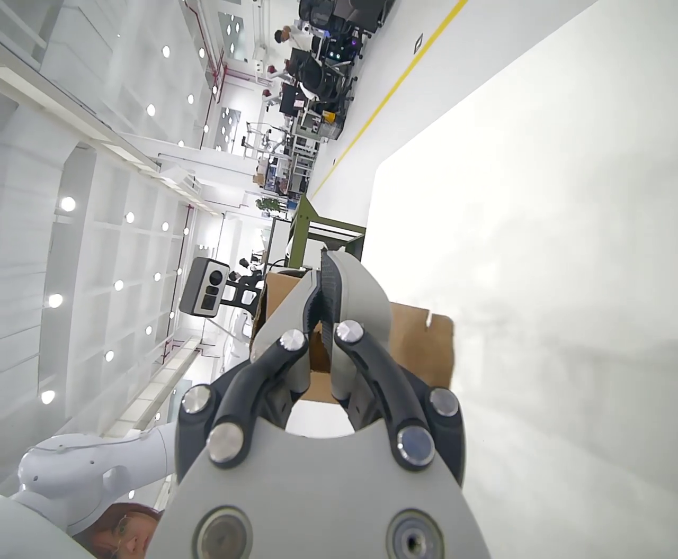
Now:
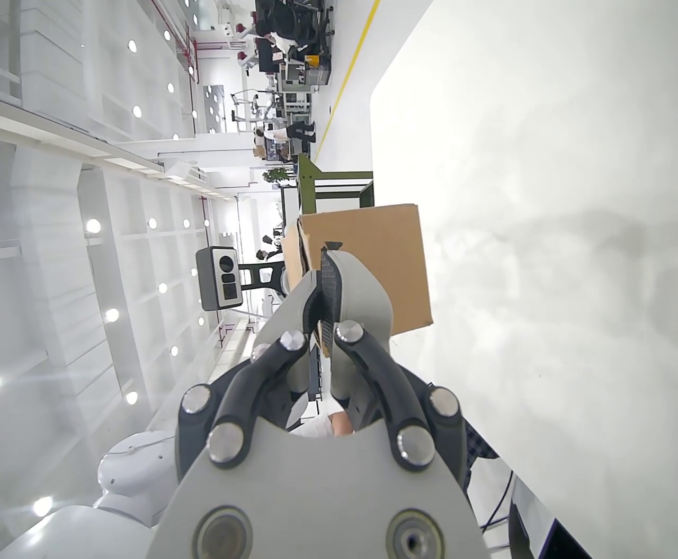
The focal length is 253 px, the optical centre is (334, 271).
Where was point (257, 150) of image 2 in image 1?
[257, 177]
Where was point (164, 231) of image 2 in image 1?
[140, 228]
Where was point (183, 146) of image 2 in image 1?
[185, 153]
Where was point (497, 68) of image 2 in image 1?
[483, 180]
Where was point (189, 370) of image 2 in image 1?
[120, 381]
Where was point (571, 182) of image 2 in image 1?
[524, 281]
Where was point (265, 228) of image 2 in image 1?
[244, 251]
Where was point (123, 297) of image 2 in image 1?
[72, 285]
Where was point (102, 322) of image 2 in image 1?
[42, 305]
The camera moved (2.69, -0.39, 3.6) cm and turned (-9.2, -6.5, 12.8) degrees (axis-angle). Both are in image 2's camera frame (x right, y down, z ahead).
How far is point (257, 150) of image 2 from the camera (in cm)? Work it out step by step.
Same point in image 1: (257, 177)
Lens distortion: small
With the camera's turn undone = (257, 177) rotated by (9.2, 6.5, -12.8) degrees = (259, 149)
Parallax in x = 259 − 257 = 2 px, too small to triangulate
Estimated depth ≈ 528.2 cm
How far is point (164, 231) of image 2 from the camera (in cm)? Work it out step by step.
Same point in image 1: (140, 228)
Lens distortion: too large to triangulate
Estimated depth ≈ 563.2 cm
